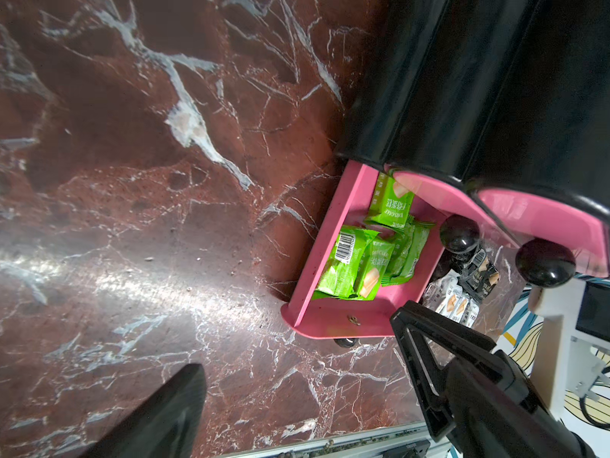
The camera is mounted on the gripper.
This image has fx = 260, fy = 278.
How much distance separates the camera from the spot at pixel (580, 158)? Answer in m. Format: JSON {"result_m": 0.09}
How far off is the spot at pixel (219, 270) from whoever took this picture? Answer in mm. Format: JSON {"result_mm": 209}
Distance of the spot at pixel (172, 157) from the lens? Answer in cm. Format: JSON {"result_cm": 17}
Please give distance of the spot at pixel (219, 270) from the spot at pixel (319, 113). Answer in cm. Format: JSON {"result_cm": 14}
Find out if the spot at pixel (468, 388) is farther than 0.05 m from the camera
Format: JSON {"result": true}
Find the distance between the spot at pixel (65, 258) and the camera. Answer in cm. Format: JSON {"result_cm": 16}
